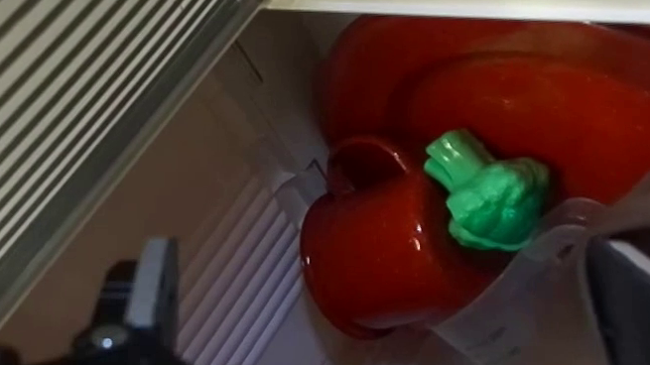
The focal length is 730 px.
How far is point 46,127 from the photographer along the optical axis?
229mm

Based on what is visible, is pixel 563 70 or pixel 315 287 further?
pixel 315 287

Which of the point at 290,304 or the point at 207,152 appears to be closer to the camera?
the point at 207,152

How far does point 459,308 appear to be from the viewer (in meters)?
0.382

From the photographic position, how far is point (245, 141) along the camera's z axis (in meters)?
0.387

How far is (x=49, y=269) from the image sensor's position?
283mm

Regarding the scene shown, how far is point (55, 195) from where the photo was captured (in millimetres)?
268

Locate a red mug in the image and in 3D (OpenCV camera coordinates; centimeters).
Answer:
(375,250), at (2.5, 3.5, 38.5)

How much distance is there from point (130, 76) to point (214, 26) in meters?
0.061

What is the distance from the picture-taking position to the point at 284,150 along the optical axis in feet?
1.346

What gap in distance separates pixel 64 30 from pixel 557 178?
24.1cm

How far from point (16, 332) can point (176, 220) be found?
0.106m

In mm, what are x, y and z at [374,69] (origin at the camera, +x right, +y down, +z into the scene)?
(23, -53, 351)

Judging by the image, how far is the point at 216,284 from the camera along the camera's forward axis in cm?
40.9

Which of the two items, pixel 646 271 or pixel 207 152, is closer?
pixel 646 271

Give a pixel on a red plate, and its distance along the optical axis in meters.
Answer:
(554, 84), 0.310 meters

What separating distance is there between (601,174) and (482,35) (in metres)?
0.092

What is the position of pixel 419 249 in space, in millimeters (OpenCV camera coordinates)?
(46, 33, 370)

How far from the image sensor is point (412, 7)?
0.267m
